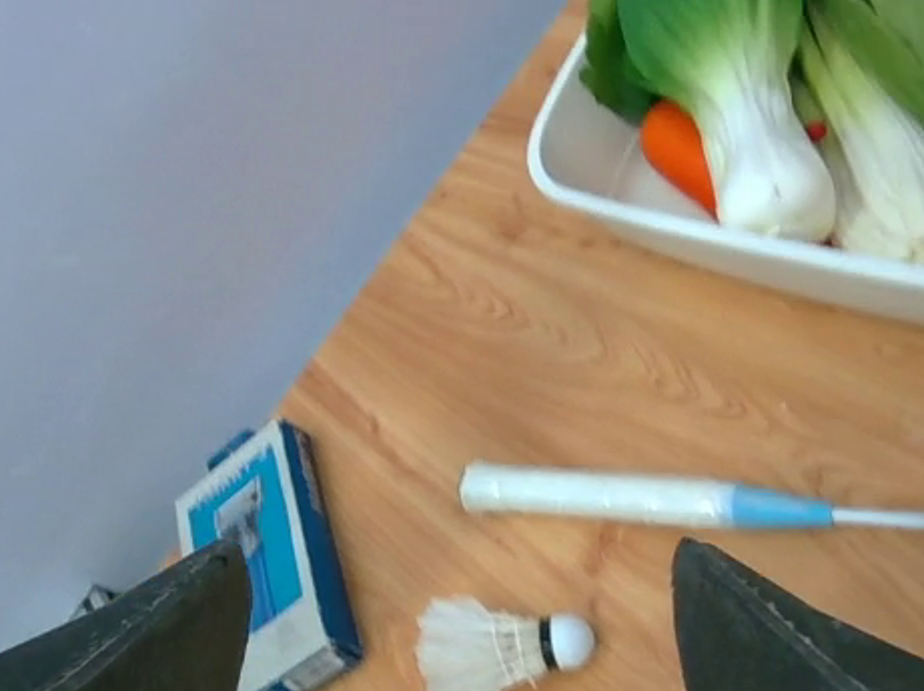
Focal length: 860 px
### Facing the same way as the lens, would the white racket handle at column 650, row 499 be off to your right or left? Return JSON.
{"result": "right"}

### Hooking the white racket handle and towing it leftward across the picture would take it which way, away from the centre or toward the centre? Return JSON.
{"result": "toward the centre"}

